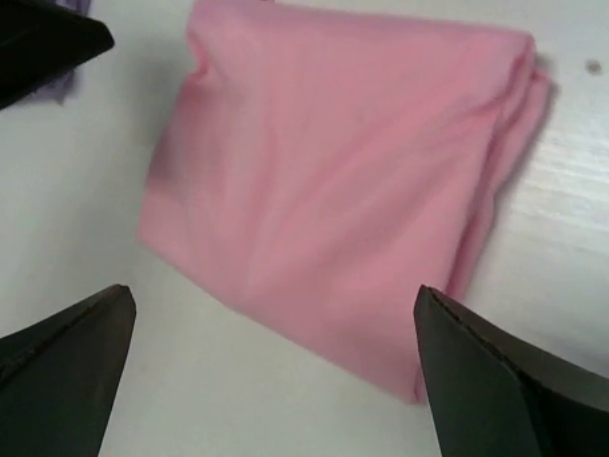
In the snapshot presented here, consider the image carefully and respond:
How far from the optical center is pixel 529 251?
255mm

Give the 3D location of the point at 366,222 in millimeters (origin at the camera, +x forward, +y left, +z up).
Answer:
(275, -32, 3)

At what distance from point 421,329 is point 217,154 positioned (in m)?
0.22

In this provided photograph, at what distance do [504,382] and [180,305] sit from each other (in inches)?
13.29

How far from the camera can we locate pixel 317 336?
0.960 ft

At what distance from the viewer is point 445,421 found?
122mm

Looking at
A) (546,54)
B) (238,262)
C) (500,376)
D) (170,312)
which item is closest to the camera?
(500,376)

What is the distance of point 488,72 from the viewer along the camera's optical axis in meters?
0.25

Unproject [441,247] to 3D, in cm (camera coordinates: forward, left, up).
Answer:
(25.3, -6.6, -0.9)

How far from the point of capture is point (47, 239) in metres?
0.52

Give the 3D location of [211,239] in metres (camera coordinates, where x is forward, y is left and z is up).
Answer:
(0.329, 0.059, -0.007)

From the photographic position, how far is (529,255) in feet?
0.84

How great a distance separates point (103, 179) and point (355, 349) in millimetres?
301

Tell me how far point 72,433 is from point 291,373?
0.23m

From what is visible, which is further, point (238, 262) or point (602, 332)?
point (238, 262)

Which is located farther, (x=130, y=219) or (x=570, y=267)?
(x=130, y=219)

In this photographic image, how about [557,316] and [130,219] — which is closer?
[557,316]

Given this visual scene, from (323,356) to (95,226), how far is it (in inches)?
10.98

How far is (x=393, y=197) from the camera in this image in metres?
0.27

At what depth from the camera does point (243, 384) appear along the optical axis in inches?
14.07

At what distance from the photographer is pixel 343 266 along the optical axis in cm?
28.1

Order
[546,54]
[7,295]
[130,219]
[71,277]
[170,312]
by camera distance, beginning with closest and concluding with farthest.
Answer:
[546,54] → [170,312] → [130,219] → [71,277] → [7,295]
